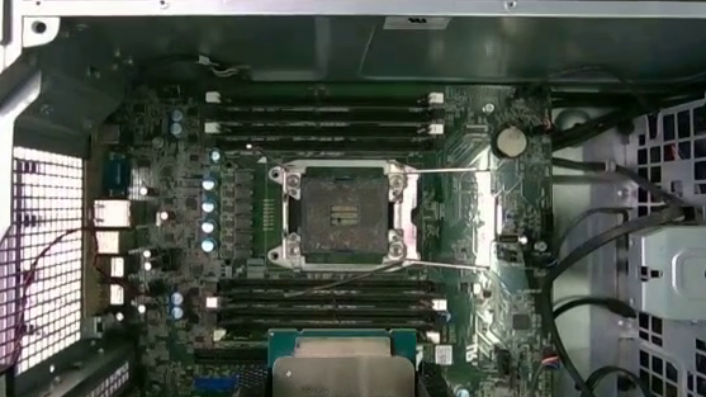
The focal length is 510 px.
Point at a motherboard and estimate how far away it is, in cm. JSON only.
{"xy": [295, 204], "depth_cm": 34.2}
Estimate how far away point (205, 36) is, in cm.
26.1
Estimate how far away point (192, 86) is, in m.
0.35
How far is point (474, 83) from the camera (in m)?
0.35
